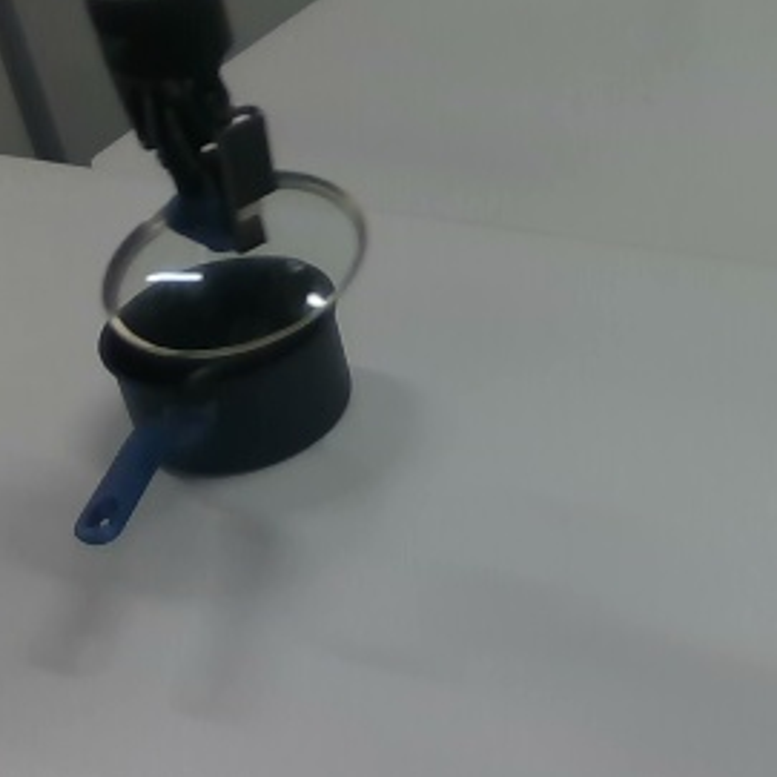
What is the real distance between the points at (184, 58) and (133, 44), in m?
0.03
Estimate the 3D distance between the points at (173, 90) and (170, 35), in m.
0.05
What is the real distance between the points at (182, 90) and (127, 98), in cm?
8.7
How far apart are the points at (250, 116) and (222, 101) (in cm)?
2.2
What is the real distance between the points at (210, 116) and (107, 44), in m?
0.07
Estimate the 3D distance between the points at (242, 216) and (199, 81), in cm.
9.0
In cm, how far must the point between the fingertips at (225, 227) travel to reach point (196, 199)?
3.0
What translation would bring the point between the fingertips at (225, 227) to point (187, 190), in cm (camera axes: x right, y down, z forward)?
-2.4, -2.4, 0.4
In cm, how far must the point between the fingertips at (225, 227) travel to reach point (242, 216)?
5.0
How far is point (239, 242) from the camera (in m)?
1.06
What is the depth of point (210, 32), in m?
0.99
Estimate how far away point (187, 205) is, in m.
1.10
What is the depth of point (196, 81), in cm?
99.3
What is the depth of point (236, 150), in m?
0.99
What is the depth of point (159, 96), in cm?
103.1
